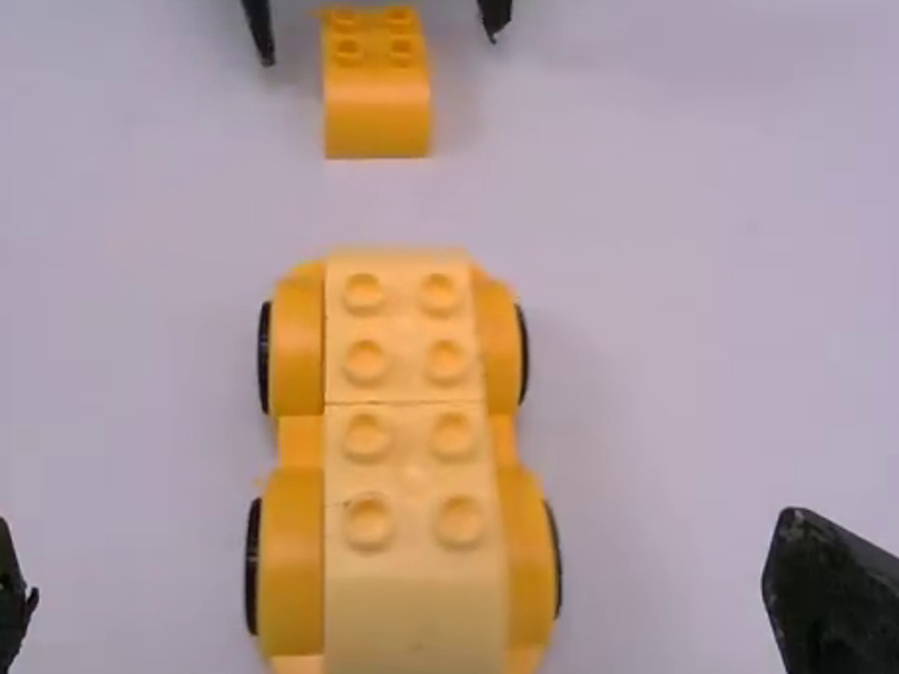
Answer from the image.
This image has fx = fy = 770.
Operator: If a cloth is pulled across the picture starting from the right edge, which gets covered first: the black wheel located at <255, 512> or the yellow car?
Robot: the yellow car
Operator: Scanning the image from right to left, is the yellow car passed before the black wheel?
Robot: yes
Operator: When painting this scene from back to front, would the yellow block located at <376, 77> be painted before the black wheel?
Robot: yes
